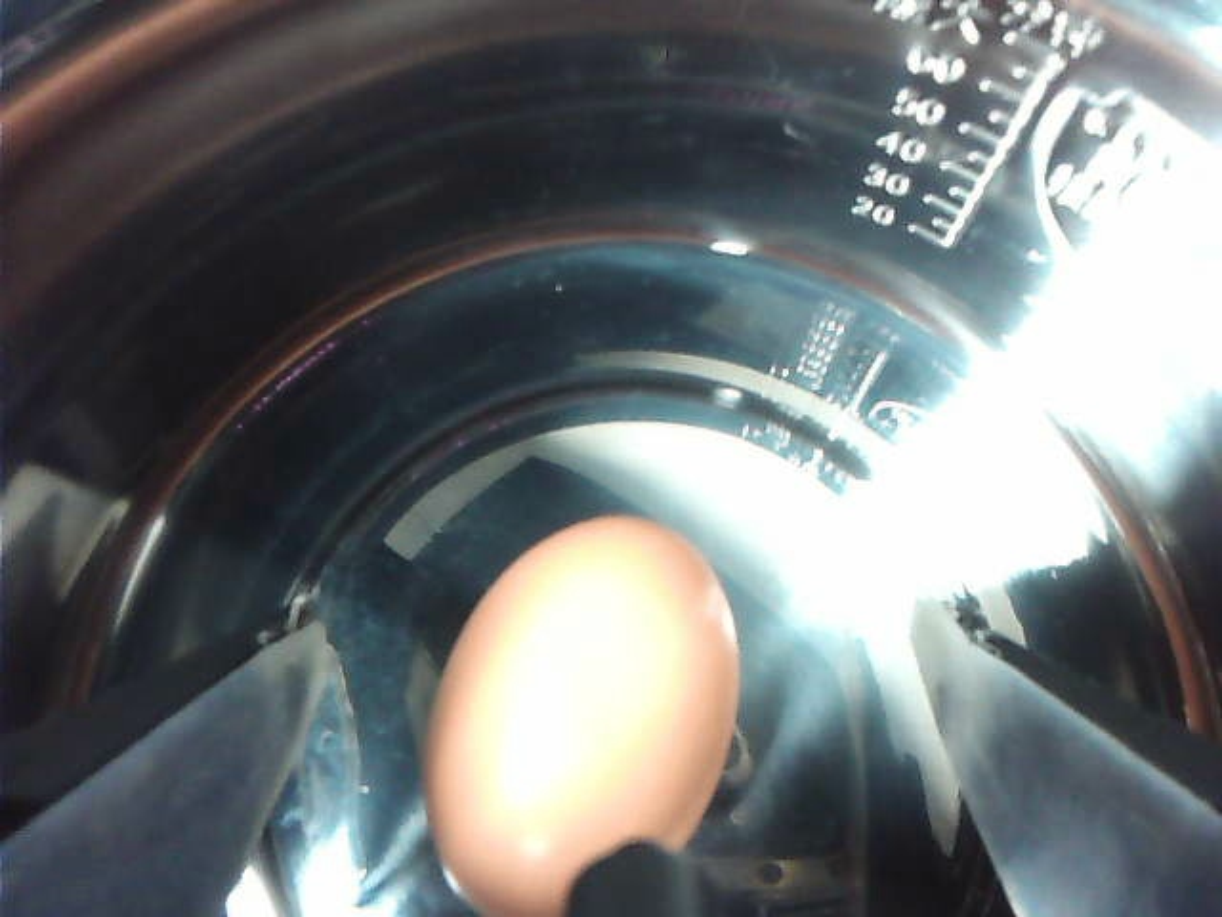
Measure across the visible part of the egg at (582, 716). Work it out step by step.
True size ≈ 4.1 cm
Endpoints: (432, 716), (736, 716)
Size in pixels = 736 - 432 = 304 px
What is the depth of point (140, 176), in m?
0.11
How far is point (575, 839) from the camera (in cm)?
10.0
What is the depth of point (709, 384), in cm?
17.9
